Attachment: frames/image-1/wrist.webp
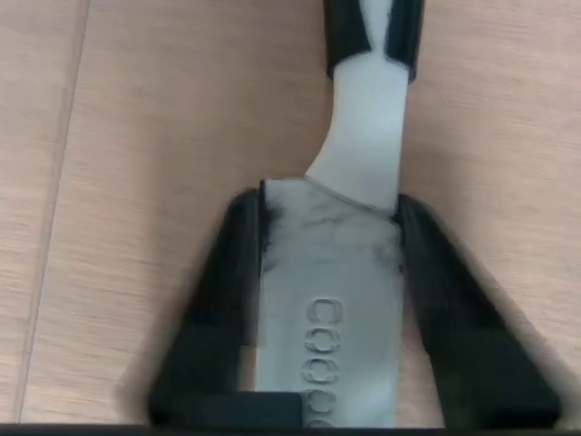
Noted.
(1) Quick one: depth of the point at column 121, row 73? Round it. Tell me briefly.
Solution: Maybe 15 centimetres.
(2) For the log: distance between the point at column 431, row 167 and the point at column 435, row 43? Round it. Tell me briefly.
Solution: roughly 5 centimetres
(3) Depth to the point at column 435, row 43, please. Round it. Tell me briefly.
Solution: 15 centimetres, roughly.
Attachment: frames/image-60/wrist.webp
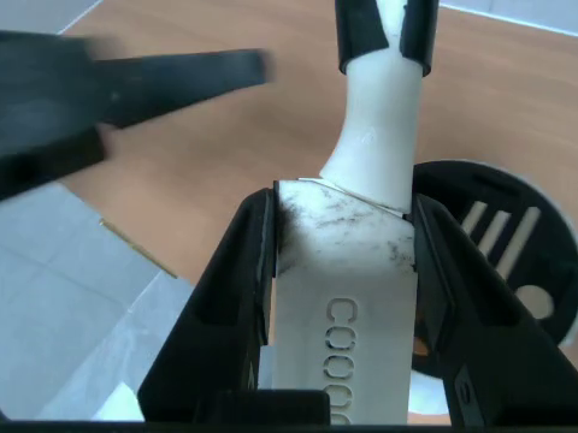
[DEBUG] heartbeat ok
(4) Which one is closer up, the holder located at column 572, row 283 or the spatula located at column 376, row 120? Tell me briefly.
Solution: Closer: the spatula
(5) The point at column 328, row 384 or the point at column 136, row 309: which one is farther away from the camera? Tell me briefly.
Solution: That would be the point at column 136, row 309.
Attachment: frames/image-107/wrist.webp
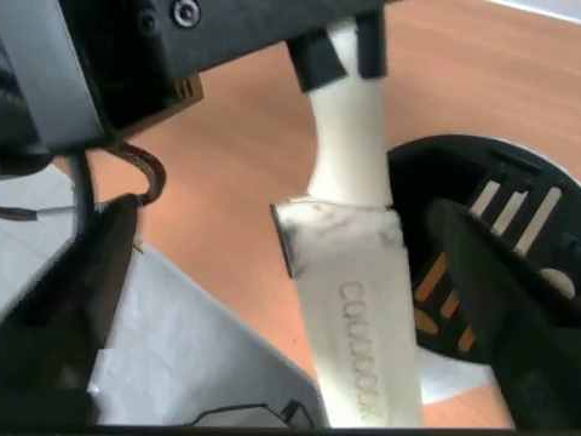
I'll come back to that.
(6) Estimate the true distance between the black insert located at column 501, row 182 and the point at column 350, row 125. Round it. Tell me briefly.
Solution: Around 16 centimetres.
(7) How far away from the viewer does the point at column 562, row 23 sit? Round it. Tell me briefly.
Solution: 60 centimetres or so.
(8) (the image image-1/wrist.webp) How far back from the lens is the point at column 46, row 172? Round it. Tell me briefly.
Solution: I'd estimate 14 centimetres.
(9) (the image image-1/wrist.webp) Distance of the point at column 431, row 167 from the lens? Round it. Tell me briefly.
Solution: Estimated at 15 centimetres.
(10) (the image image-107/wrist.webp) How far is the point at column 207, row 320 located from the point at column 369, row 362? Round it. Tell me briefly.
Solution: ~123 centimetres
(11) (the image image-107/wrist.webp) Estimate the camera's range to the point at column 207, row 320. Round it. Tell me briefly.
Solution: Around 131 centimetres.
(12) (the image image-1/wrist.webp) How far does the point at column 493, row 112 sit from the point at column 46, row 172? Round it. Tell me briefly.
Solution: Roughly 17 centimetres.
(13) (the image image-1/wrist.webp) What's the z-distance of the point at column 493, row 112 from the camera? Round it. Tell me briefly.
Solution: That's 15 centimetres.
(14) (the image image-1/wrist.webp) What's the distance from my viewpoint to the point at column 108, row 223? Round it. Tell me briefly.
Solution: It's 14 centimetres away.
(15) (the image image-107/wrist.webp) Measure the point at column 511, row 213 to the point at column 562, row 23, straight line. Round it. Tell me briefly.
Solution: Looks like 53 centimetres.
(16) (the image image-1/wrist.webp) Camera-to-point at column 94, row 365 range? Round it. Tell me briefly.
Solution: Maybe 14 centimetres.
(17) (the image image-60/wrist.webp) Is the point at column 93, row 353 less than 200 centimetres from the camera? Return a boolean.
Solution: True
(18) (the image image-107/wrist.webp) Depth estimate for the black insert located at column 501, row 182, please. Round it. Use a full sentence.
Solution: The black insert located at column 501, row 182 sits about 24 centimetres away.
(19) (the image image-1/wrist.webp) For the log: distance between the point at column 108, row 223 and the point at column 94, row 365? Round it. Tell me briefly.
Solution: About 5 centimetres apart.
